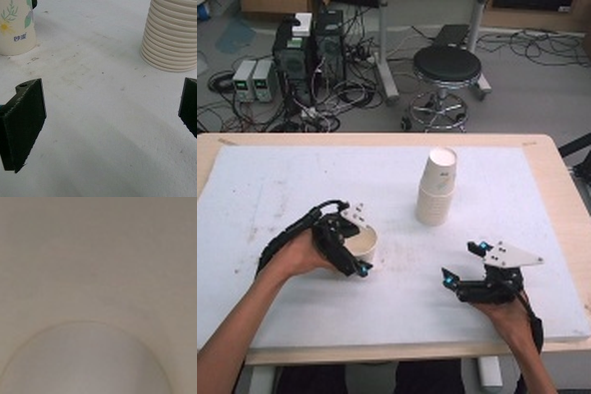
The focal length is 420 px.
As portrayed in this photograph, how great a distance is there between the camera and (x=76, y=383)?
0.422ft

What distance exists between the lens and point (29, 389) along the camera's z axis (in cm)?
12.7

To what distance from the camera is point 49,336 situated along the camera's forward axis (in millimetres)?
132

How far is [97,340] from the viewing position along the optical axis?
0.13m

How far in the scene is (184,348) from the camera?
100mm

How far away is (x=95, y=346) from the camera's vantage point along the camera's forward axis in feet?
0.44

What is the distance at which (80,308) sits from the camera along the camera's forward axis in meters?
0.11

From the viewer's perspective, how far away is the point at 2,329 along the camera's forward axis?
0.10 metres

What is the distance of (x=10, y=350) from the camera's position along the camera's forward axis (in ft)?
0.39
